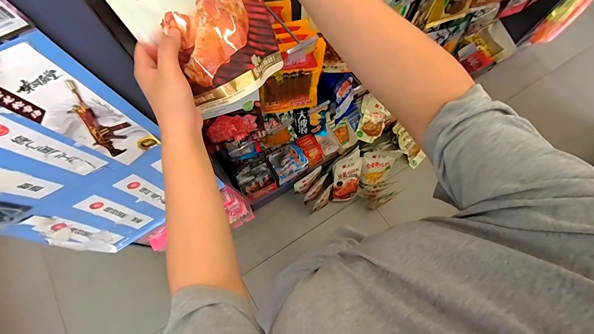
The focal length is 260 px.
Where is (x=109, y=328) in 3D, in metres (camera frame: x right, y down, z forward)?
(-0.912, 0.786, 1.280)

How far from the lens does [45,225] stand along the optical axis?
53.5 centimetres

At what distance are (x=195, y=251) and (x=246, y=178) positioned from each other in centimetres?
88.9

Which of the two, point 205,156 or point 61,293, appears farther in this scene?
point 61,293

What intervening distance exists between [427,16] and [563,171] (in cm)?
88.3

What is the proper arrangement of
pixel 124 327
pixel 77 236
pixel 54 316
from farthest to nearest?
pixel 124 327 > pixel 54 316 > pixel 77 236

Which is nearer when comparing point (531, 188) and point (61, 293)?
point (531, 188)

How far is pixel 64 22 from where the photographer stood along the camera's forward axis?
0.930 feet

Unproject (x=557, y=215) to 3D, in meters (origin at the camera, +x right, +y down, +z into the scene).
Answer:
(0.194, 0.036, 0.196)

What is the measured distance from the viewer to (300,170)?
1243 millimetres

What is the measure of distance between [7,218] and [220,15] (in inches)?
19.94

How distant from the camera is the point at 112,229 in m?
0.653

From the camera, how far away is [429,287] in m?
0.229

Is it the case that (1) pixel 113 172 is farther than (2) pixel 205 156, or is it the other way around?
(1) pixel 113 172

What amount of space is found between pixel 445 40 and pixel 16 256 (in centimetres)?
207.0

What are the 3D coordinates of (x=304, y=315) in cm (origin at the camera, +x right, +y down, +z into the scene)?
(0.7, 14.3, 25.4)

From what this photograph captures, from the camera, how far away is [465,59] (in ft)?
4.772

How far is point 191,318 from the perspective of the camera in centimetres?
27.8

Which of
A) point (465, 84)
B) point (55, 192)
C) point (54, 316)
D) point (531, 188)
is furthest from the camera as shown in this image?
point (54, 316)

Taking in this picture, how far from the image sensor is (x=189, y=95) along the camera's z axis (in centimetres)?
31.6

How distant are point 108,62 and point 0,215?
0.349 meters

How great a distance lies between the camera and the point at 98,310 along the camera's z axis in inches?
50.79

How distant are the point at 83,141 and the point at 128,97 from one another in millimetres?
103
